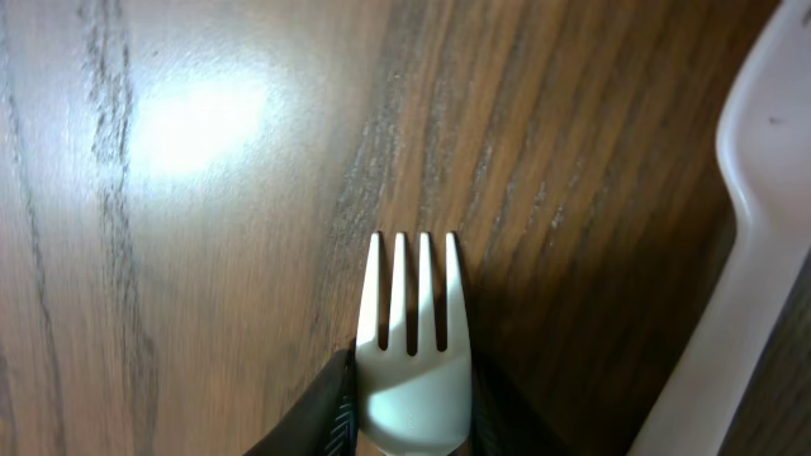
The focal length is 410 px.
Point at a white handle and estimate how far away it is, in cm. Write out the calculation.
Location: (691, 416)
Endpoints: (692, 336), (754, 365)
Span in the image = √((754 − 692)² + (365 − 336)²) = 68 px
Actual span ≈ 1.5 cm
Depth = focal length × actual span ÷ span in the image = 410 × 1.5 ÷ 68 = 9.0 cm
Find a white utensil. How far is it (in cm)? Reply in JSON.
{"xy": [764, 128], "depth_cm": 7.4}
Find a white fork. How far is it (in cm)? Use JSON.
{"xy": [415, 392], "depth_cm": 8.4}
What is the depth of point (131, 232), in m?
0.09
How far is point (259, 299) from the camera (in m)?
0.09
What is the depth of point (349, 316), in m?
0.09
